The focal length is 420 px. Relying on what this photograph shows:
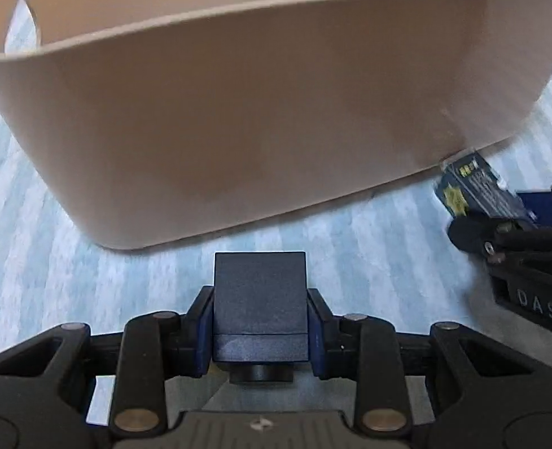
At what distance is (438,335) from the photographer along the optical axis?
92mm

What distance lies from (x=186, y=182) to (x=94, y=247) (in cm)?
7.1

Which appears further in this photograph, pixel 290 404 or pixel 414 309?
pixel 414 309

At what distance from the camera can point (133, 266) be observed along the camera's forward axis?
183 mm

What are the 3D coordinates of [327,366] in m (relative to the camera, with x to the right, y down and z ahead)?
(0.013, 0.036, 0.101)

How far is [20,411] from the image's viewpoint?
0.056m

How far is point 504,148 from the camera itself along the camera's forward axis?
0.241 meters

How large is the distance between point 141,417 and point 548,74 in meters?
0.241

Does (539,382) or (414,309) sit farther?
(414,309)

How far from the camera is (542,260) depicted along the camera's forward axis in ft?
0.400

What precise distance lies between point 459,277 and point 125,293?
0.512 ft

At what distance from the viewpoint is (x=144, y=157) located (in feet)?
0.428

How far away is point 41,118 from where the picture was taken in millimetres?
106

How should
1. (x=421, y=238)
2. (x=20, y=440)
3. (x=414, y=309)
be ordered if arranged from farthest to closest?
(x=421, y=238), (x=414, y=309), (x=20, y=440)

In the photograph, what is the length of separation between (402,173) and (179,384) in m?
0.144

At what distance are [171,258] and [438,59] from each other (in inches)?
5.51

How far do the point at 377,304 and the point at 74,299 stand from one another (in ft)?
0.445

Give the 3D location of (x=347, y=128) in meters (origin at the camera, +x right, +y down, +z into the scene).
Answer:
(0.027, -0.036, 0.154)

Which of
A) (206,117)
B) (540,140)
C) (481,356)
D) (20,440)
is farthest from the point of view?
(540,140)

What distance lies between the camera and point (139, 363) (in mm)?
78

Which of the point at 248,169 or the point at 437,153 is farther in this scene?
the point at 437,153

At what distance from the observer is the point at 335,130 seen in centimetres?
15.2

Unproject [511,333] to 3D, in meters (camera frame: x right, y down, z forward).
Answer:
(0.114, 0.054, 0.176)
